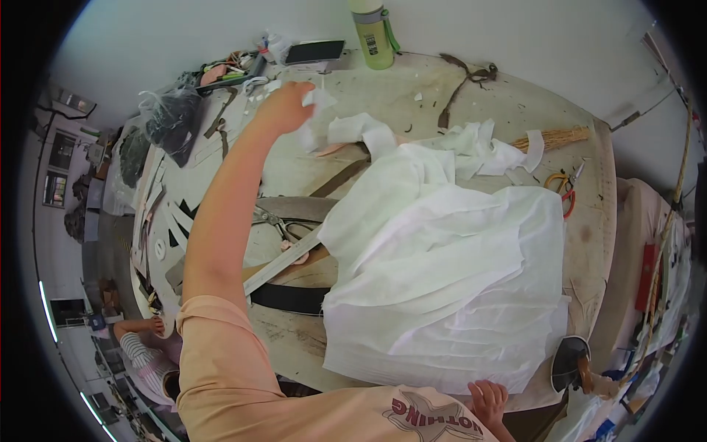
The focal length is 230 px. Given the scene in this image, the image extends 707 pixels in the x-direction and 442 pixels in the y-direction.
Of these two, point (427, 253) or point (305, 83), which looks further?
point (427, 253)

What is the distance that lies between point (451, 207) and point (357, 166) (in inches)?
8.14

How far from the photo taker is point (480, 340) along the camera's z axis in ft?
1.283

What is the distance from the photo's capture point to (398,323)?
0.401 m

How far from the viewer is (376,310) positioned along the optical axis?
405 millimetres

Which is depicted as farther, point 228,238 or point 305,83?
point 305,83

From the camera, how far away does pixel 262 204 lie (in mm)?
494

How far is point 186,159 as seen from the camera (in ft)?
1.877

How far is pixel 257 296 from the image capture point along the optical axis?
2.258ft

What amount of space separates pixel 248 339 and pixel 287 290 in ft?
1.742

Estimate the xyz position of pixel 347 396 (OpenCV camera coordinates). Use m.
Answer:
(-0.024, 0.230, 0.221)

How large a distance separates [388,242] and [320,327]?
0.828ft

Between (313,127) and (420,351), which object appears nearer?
(420,351)

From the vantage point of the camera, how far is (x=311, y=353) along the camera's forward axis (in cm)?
45.8

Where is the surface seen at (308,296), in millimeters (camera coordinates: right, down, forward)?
(-181, 262, 678)

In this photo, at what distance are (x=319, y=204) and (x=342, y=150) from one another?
0.130 metres

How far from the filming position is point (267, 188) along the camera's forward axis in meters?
0.510

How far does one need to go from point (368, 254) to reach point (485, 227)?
23.3cm

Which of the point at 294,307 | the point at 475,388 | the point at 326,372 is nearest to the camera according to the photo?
the point at 475,388

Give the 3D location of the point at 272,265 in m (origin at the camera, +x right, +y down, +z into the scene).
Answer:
(-0.206, 0.113, 0.468)

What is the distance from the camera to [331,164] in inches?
19.20

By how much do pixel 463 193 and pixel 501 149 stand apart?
0.128 meters

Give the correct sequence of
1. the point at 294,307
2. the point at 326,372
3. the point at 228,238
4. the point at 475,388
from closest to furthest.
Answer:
the point at 228,238
the point at 475,388
the point at 326,372
the point at 294,307
